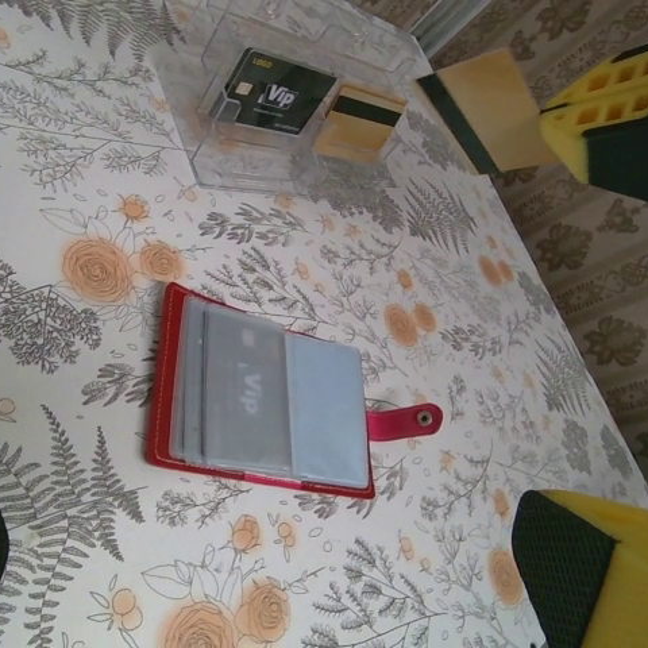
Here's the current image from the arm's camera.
On the wrist cam picture, the black VIP card at (262, 97) is away from where the fingers aim, vertically, by 5.5 centimetres up.
Ignoring sideways offset, the black VIP card at (262, 97) is ahead of the fingertips along the approach axis by 33.1 centimetres.
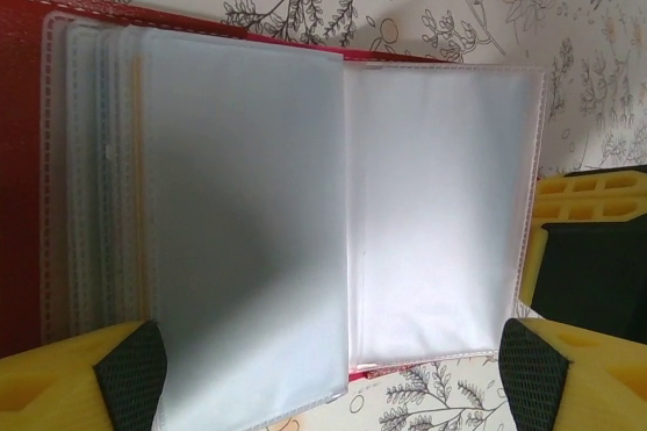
On the wrist cam picture, the red card holder at (5, 174) is away from where the fingers aim, vertically, by 3.4 centimetres up.
Ignoring sideways offset, the red card holder at (5, 174) is ahead of the fingertips along the approach axis by 0.9 centimetres.
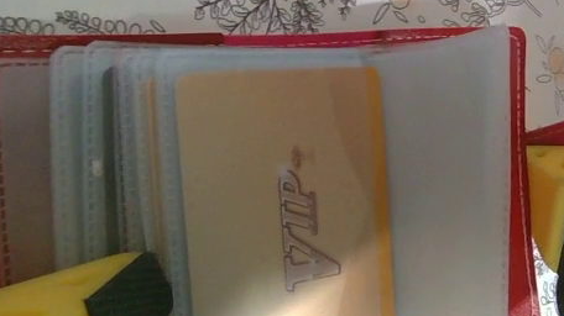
On the wrist cam picture, the plastic sleeves at (445, 207) are away from where the fingers aim, vertically, by 0.3 centimetres up.
Ignoring sideways offset, the plastic sleeves at (445, 207) are ahead of the fingertips along the approach axis by 1.6 centimetres.
